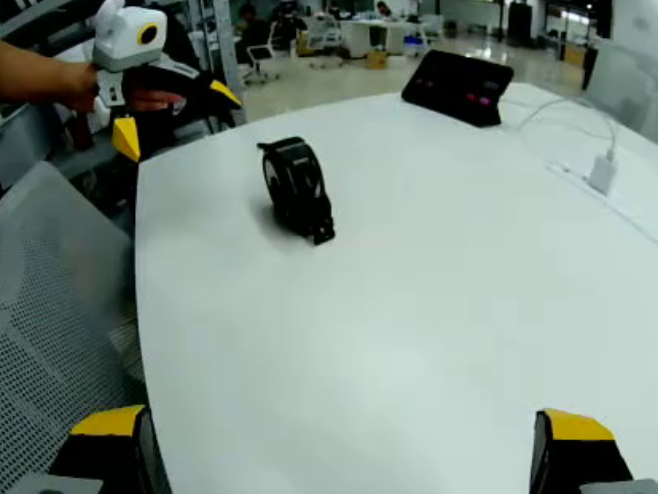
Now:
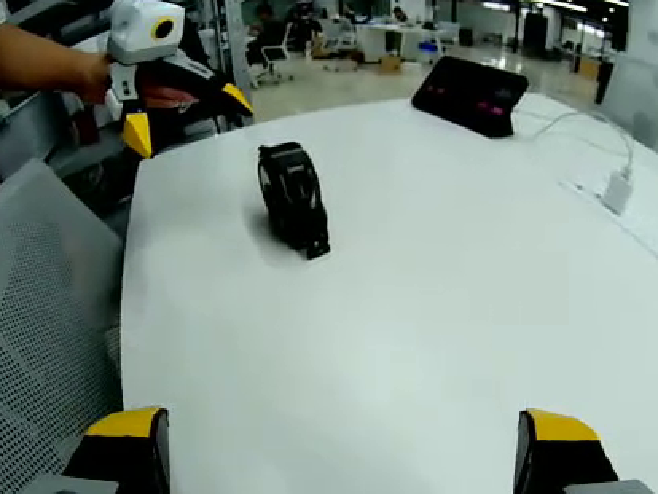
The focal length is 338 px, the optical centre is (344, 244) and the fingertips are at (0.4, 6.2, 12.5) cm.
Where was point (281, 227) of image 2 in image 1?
[286, 217]
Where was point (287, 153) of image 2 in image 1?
[291, 147]
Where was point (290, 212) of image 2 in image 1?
[295, 203]
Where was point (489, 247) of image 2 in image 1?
[485, 229]
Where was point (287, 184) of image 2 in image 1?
[293, 175]
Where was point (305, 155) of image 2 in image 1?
[308, 148]
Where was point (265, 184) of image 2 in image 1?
[270, 177]
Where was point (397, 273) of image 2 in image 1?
[399, 256]
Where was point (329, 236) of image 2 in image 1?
[334, 223]
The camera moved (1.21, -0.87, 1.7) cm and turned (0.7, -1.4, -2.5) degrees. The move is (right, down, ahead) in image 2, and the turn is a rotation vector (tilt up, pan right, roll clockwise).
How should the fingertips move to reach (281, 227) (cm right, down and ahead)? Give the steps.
Same point in image 1: (286, 217)
Lens distortion: small
Without the rotation = (286, 217) rotated by (-0.7, 1.4, 2.5) degrees = (296, 219)
Shift in x = 296 - 281 = 15 px
Pixels from centre = 296 - 344 = -48 px
Depth = (focal length × move right - pixels from centre × move ahead) / shift = (338 × 1.21 - (-48) × 1.7) / 15 = (408.98 - (-81.6)) / 15 = 490.58 / 15 = 32.7 cm
Right of the camera ≈ -6.2 cm
Down from the camera ≈ -1.8 cm
Offset = (right, down, depth) - fingertips = (-6.2, -1.8, 32.7) - (0.4, 6.2, 12.5) = (-6.6, -8.0, 20.2) cm
Would closing now pinch that exact spot? no
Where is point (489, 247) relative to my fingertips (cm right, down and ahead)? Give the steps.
Same point in image 1: (485, 229)
Lens distortion: small
Without the rotation = (485, 229) rotated by (-0.7, 1.4, 2.5) degrees = (495, 239)
Shift in y = 239 - 247 = -8 px, too small to triangulate
Depth ≈ 30.1 cm
Right of the camera ≈ 13.8 cm
Down from the camera ≈ 0.3 cm
Offset = (right, down, depth) - fingertips = (13.8, 0.3, 30.1) - (0.4, 6.2, 12.5) = (13.4, -5.9, 17.6) cm
Would closing now pinch that exact spot? no
